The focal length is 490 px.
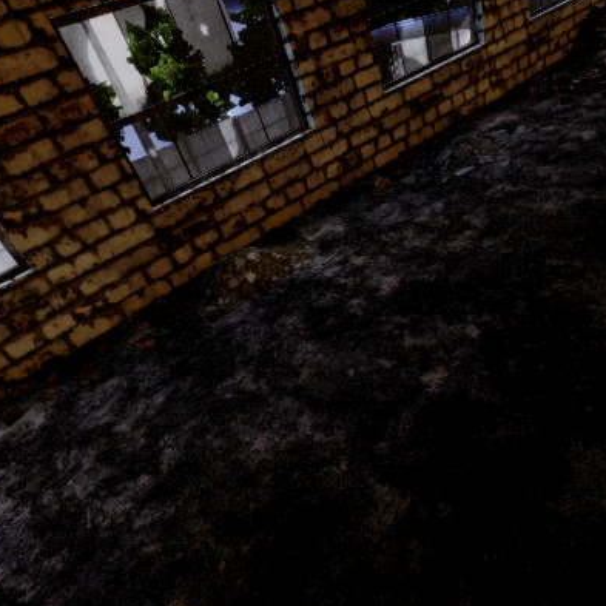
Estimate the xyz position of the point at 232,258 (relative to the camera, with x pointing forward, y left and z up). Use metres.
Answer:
(6.92, 0.88, 0.54)

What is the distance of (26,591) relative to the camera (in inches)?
142

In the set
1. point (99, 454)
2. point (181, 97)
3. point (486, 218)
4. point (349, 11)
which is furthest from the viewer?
point (349, 11)

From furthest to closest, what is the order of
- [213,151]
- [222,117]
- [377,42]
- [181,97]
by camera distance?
[222,117] > [213,151] > [377,42] > [181,97]

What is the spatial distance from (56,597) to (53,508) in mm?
975

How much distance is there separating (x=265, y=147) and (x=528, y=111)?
5052 mm

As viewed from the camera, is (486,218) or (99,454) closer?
(99,454)

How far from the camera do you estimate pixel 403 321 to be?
16.0ft

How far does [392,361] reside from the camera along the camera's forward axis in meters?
4.40

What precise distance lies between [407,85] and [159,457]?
25.4ft

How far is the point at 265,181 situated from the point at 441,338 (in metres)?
4.50

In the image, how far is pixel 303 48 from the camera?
7924 millimetres

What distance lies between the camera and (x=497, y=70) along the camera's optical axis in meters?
10.5

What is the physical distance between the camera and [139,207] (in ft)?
23.0

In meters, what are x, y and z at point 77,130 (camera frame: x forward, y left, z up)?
(6.50, 2.51, 1.91)

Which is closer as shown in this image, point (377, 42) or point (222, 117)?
point (377, 42)

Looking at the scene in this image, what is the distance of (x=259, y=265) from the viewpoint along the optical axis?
680 cm

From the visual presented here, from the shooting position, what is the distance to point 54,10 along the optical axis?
20.3ft

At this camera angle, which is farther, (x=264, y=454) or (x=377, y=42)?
(x=377, y=42)

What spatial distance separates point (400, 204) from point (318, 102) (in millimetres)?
2117

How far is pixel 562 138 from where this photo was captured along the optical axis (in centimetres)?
767

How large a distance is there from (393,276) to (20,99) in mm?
4414

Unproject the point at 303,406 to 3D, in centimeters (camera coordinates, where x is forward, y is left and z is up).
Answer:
(430, -2, -93)
